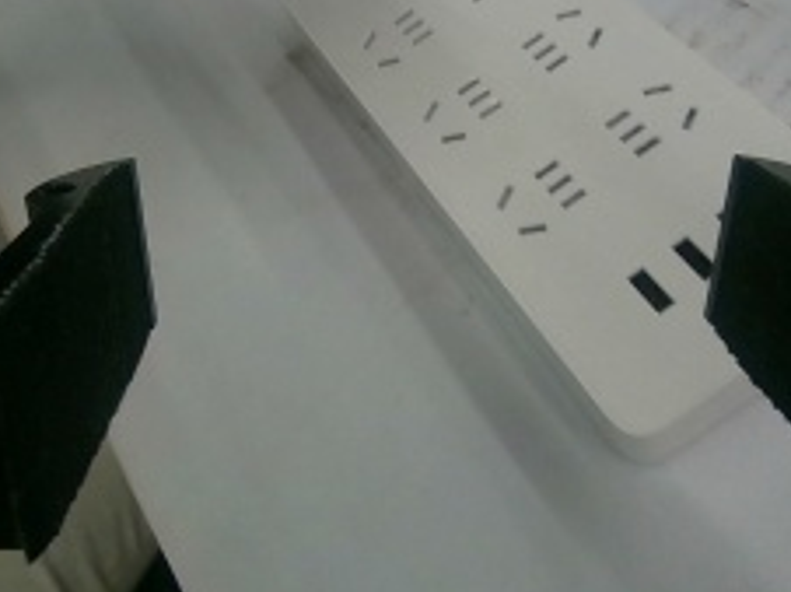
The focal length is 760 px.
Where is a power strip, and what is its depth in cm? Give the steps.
Location: (565, 127)
Edges: (461, 234), (695, 56)
Span in the image = √((695 - 461)² + (234 - 56)²) = 294 px
Real span ≈ 8.5 cm
Depth = focal length × real span / span in the image = 760 × 8.5 / 294 = 22.0 cm
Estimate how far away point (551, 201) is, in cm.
21.4
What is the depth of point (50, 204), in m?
0.094
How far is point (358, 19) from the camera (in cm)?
27.4
